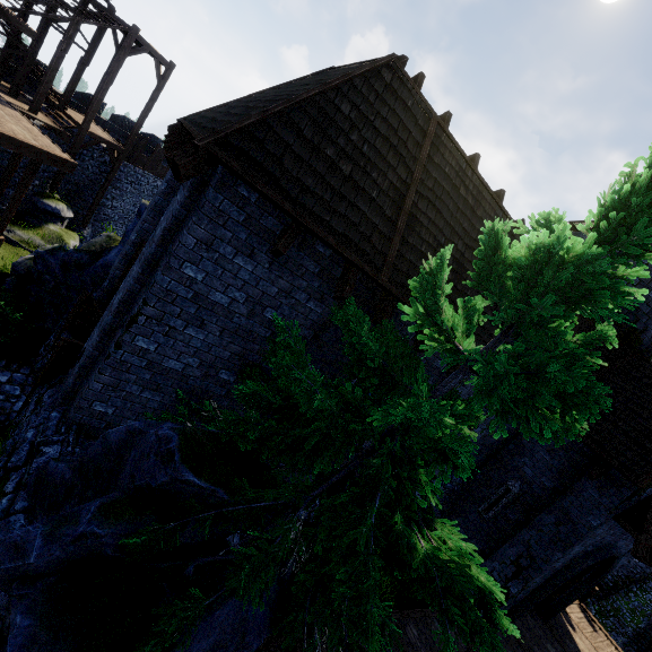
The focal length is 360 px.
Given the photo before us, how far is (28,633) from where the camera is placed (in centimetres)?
316

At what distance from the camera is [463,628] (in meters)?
3.33

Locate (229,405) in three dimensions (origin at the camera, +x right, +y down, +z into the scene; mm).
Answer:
(-1946, 1597, 7191)

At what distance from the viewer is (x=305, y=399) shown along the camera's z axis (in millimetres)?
3780

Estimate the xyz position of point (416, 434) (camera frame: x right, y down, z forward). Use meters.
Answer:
(0.94, 1.14, 3.79)

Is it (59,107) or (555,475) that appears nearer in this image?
(555,475)

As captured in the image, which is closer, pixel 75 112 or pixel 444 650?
pixel 444 650

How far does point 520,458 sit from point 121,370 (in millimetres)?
11920

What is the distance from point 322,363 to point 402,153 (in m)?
4.22

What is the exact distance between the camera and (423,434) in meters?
3.62

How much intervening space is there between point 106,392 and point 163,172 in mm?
27261

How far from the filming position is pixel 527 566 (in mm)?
10364

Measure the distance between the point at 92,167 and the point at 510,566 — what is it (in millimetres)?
29864

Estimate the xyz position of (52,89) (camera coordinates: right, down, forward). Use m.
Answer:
(-15.07, -12.98, 19.62)

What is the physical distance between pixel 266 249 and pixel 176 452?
3376 millimetres

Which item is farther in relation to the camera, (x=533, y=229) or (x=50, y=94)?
(x=50, y=94)

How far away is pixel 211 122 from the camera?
624 cm

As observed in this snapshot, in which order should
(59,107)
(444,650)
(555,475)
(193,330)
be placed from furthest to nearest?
(59,107) > (555,475) > (193,330) > (444,650)

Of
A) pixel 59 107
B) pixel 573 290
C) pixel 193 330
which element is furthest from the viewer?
pixel 59 107

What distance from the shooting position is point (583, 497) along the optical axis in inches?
400

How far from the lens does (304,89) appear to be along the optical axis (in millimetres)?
6153

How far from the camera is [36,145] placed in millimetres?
14177

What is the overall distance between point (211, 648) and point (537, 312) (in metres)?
5.05
